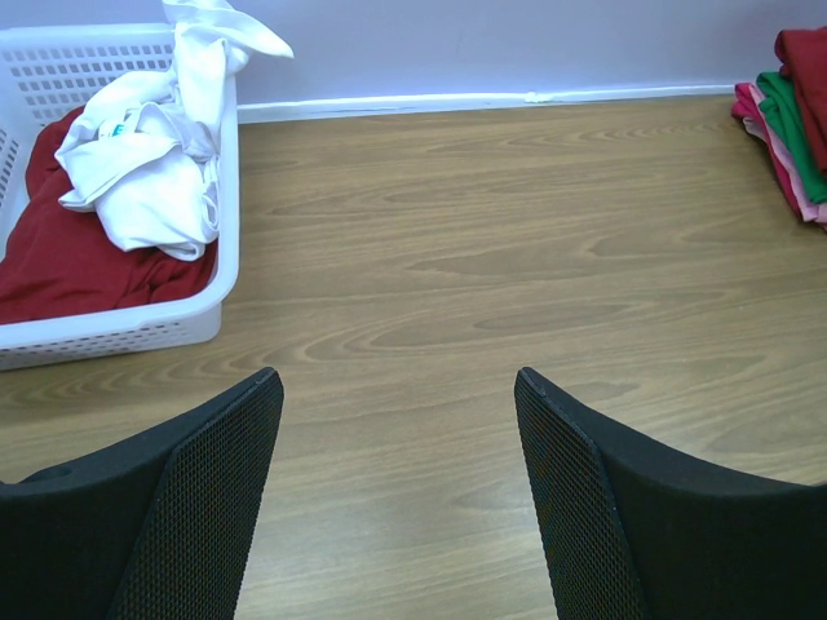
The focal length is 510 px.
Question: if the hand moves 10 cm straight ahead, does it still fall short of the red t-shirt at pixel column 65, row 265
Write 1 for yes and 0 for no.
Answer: 1

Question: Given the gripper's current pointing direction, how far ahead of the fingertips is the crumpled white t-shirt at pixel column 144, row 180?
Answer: about 27 cm

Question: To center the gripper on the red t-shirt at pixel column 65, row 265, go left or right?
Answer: left

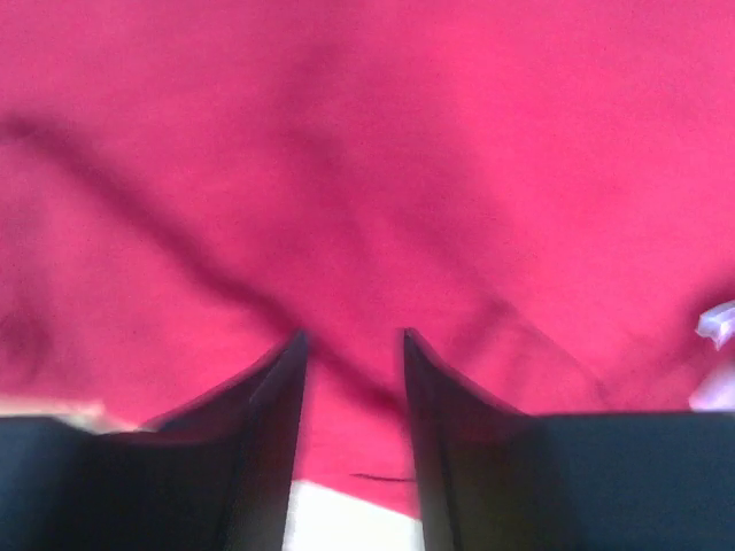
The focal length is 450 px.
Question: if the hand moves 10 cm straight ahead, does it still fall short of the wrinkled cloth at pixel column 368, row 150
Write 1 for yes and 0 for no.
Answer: 0

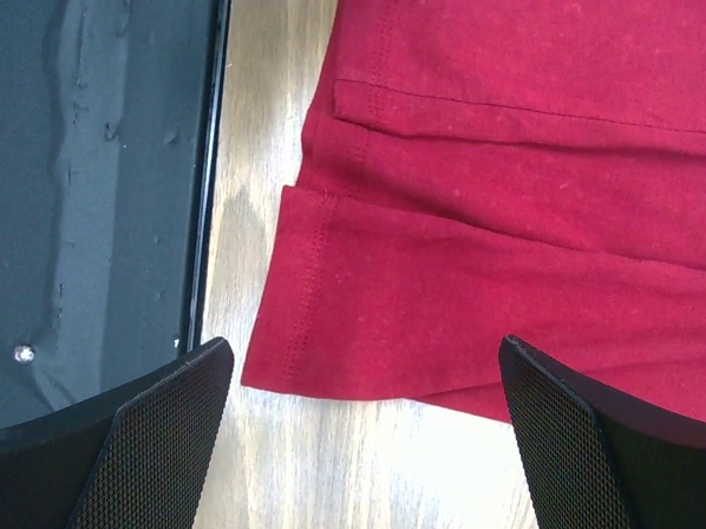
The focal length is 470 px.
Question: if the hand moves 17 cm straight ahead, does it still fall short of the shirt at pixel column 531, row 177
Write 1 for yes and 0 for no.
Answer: 0

